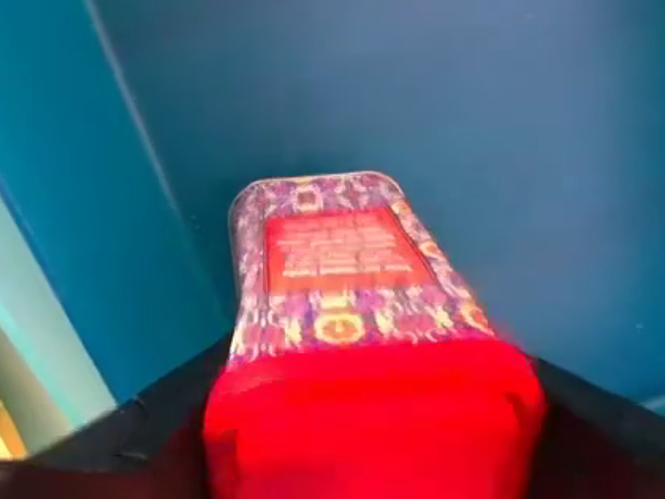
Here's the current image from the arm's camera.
- the depth at the blue tray near (x=516, y=149)?
- roughly 15.3 cm
- the depth at the spice jar near (x=342, y=274)?
- roughly 8.3 cm
- the depth at point (x=144, y=333)?
- roughly 11.1 cm
- the depth at point (x=420, y=384)?
- roughly 6.4 cm
